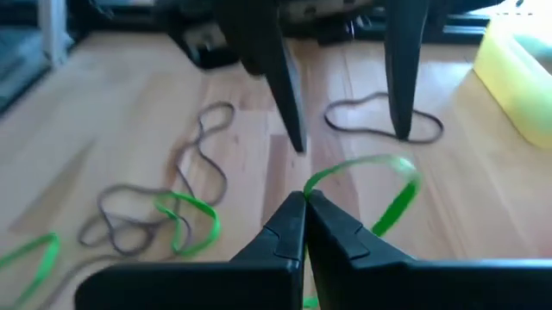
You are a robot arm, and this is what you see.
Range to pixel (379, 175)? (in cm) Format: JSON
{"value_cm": 27.8}
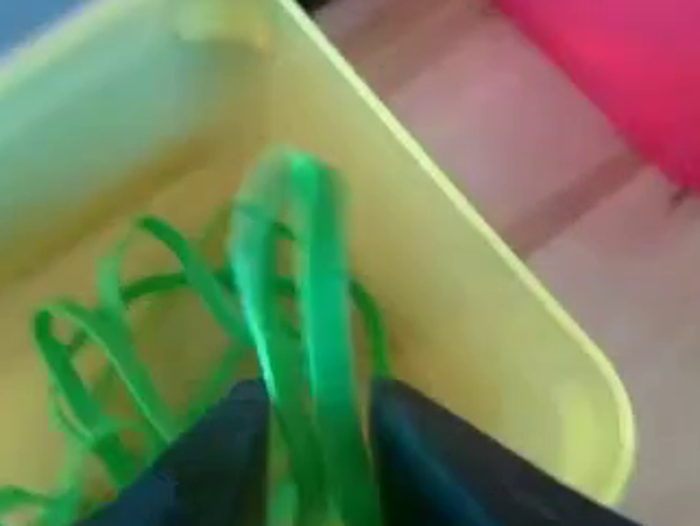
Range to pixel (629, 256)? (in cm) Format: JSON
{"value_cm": 20.1}
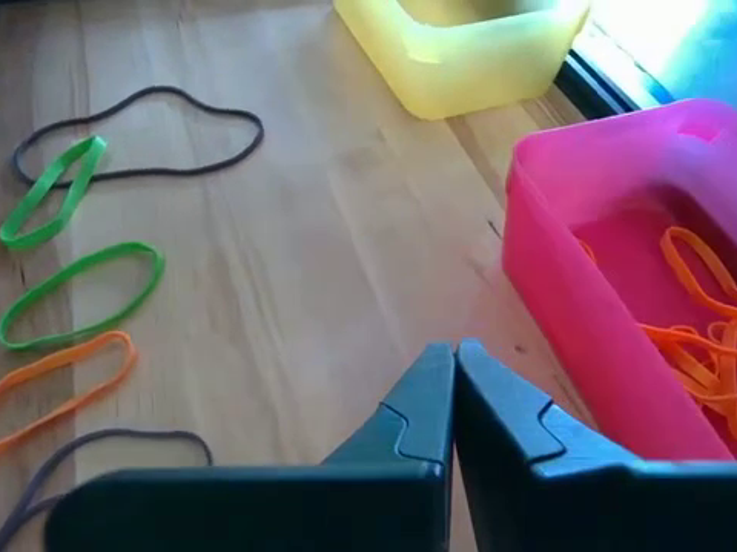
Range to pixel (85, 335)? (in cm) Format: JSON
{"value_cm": 23.0}
